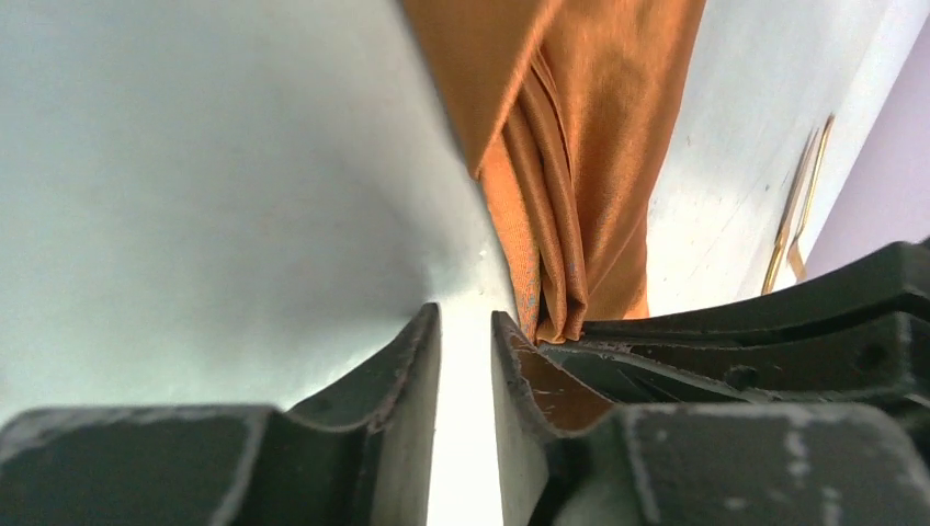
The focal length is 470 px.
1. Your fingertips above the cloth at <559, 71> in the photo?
no
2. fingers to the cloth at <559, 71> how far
about 8.4 centimeters
